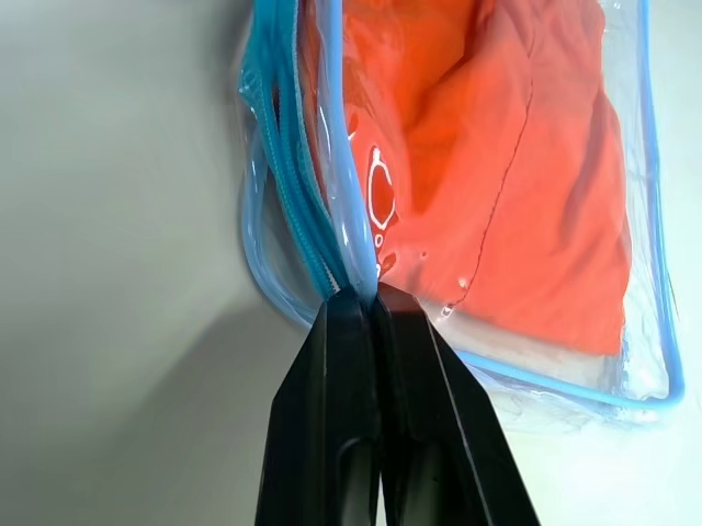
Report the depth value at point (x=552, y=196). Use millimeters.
171
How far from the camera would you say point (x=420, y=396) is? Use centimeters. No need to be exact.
6
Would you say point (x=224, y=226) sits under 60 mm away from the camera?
No.
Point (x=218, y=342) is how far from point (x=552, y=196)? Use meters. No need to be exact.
0.14
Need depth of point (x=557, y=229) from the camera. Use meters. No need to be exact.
0.17
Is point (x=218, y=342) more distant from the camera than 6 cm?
Yes.
